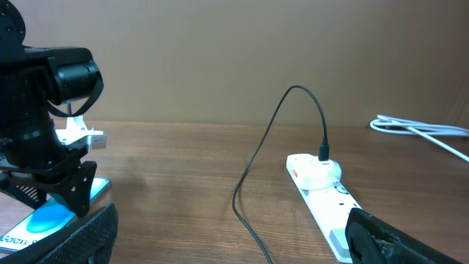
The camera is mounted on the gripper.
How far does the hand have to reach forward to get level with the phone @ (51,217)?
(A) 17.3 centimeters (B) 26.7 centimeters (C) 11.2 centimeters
A
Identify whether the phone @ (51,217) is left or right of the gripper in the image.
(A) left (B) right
A
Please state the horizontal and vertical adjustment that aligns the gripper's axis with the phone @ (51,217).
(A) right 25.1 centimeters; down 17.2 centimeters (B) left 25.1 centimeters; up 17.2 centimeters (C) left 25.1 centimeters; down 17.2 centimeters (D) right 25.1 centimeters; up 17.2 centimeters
C
